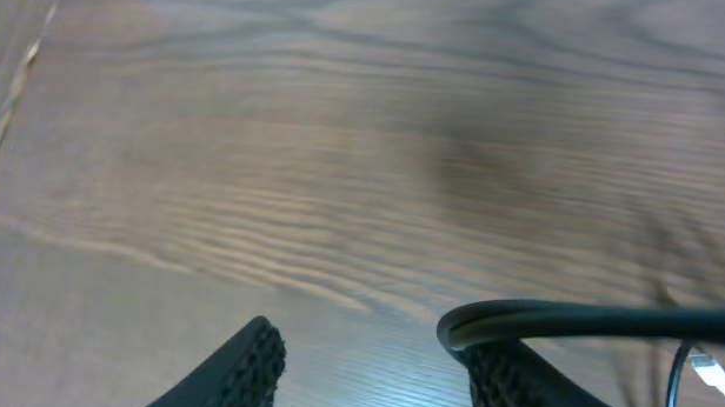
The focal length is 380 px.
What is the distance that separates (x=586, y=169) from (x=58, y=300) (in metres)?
0.473

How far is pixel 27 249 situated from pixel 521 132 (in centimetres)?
48.1

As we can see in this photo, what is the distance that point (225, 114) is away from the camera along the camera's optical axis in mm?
364

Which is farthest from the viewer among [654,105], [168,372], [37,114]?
[37,114]

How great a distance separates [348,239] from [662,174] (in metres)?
0.227

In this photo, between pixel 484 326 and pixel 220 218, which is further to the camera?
pixel 220 218

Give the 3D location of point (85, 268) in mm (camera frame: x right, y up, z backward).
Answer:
(-263, -62, -364)

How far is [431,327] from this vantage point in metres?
0.273

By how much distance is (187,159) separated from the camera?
0.363 metres

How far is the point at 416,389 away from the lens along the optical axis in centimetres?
26.6

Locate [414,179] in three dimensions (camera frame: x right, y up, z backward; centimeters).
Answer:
(4.1, 1.9, -30.1)

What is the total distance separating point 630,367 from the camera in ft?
0.777

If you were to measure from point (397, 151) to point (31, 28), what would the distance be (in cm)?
46.5

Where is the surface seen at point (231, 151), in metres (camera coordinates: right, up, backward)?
(-0.120, 0.048, -0.352)

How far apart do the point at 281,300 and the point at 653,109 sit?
31.2cm

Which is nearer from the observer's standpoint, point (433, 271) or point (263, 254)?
point (433, 271)

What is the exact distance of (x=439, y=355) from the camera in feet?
0.877

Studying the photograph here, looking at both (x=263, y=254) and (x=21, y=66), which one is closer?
(x=263, y=254)

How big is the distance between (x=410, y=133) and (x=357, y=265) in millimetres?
114

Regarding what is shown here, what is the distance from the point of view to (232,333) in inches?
12.25

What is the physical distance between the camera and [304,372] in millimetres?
289

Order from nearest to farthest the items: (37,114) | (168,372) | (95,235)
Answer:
1. (168,372)
2. (95,235)
3. (37,114)

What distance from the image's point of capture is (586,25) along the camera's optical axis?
11.57 inches
